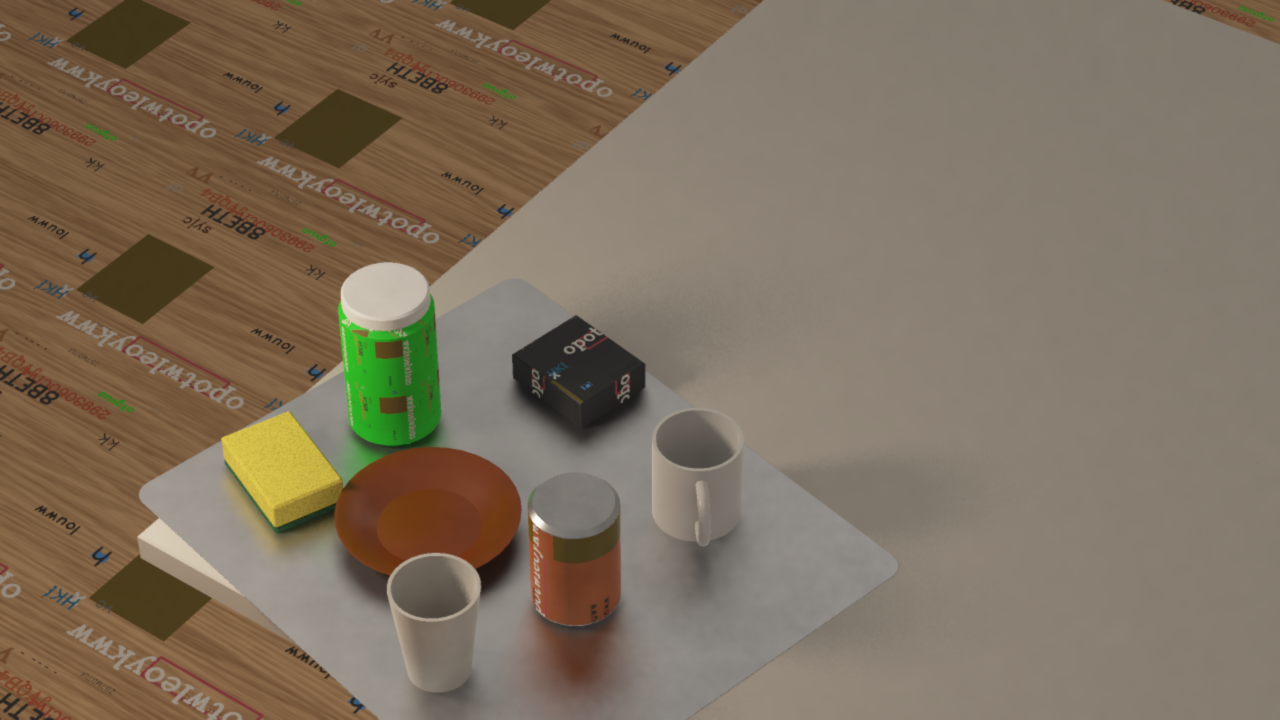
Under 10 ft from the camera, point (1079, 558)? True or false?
true
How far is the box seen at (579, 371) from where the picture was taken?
around 8.4 ft
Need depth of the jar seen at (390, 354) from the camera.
around 8.0 ft
